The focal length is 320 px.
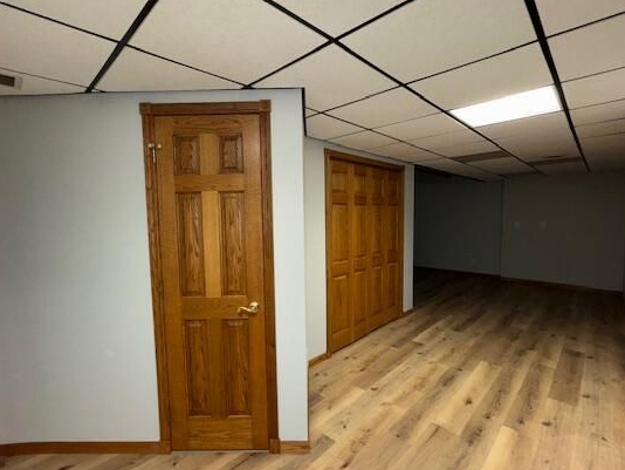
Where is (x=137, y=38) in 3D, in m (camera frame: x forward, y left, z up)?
(1.32, 0.74, 0.82)

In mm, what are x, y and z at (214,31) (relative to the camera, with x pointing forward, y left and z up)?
(1284, 397, 821)

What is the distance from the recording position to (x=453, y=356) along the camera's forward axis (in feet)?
11.5

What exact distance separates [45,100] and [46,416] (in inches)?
80.6

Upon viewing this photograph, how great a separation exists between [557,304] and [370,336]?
3.71 metres

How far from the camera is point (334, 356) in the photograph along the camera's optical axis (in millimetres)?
3537

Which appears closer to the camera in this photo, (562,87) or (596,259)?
(562,87)

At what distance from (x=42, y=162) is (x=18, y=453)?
1934 millimetres

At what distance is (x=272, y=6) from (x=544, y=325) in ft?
17.0

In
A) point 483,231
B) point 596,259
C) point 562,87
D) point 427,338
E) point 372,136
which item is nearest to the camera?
point 562,87

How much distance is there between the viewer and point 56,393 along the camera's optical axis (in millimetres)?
2030

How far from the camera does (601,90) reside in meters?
1.96

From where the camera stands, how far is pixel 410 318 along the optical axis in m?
4.76

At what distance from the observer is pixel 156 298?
1.99 m

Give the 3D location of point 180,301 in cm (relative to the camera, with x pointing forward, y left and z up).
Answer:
(200, 85, -43)

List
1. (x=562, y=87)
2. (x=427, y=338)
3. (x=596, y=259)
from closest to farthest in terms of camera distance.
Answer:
1. (x=562, y=87)
2. (x=427, y=338)
3. (x=596, y=259)

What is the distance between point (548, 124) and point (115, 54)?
3149mm

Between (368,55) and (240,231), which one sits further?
(240,231)

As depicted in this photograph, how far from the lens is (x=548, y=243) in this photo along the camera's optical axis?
6773 mm

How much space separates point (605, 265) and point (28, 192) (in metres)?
8.47

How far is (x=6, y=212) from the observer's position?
1934 mm

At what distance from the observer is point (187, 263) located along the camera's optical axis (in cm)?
200

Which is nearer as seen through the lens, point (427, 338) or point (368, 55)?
point (368, 55)
